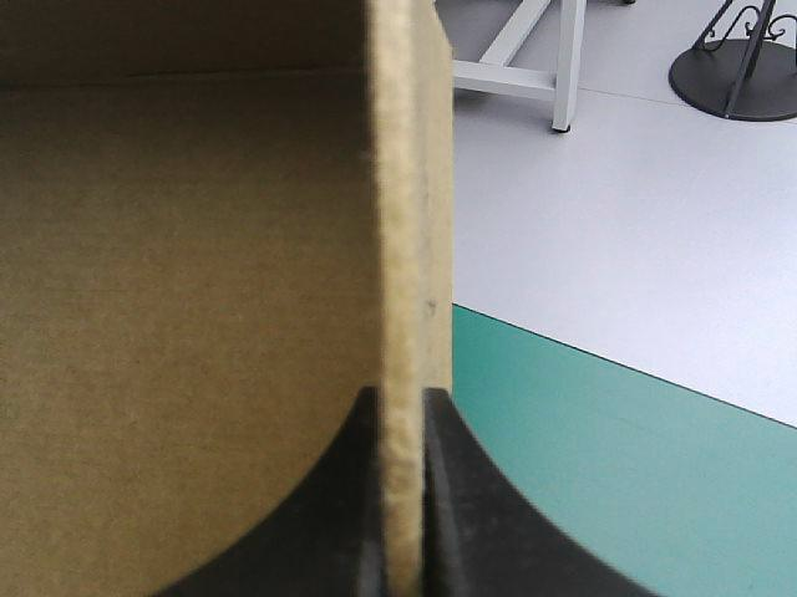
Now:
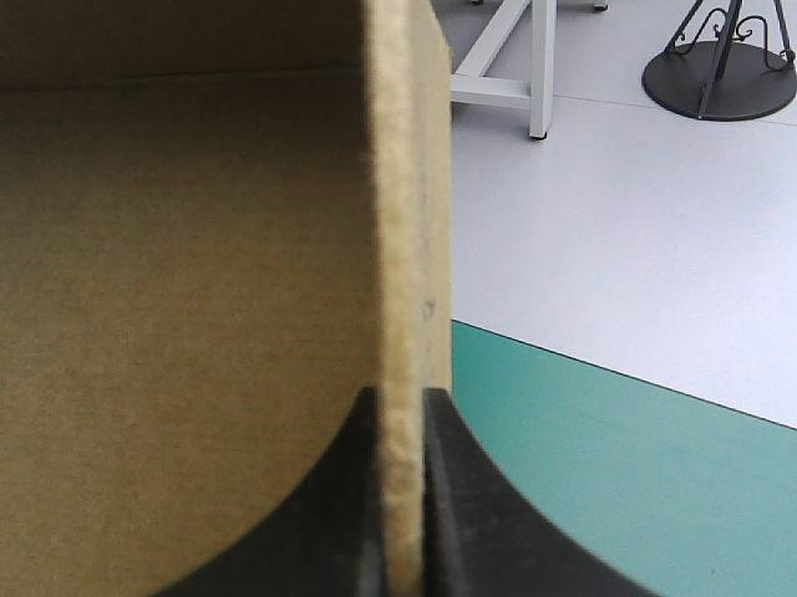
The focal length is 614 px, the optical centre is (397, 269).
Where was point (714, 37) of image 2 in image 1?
[745, 35]
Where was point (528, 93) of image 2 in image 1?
[553, 85]
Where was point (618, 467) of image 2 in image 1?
[651, 469]
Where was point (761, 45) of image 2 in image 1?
[792, 45]
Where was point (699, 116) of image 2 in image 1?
[726, 115]
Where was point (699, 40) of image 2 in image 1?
[729, 37]
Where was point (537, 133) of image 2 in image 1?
[560, 126]
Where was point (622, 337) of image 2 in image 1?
[638, 336]
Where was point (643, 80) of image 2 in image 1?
[670, 76]
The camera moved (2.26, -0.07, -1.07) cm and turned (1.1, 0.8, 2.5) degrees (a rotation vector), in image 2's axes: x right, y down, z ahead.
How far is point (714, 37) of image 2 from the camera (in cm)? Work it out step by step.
In image 1: (745, 35)
Lens distortion: small
Corrected for the turn = (745, 35) rotated by (-1.1, -0.8, -2.5) degrees = (721, 36)
Disparity in x = 721 − 714 = 7 px, too small to triangulate
Depth ≈ 258.5 cm
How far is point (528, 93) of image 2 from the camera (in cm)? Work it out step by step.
In image 1: (553, 85)
Lens distortion: small
Corrected for the turn = (553, 85) rotated by (-1.1, -0.8, -2.5) degrees = (535, 92)
Disparity in x = 535 − 528 = 7 px, too small to triangulate
Depth ≈ 229.9 cm
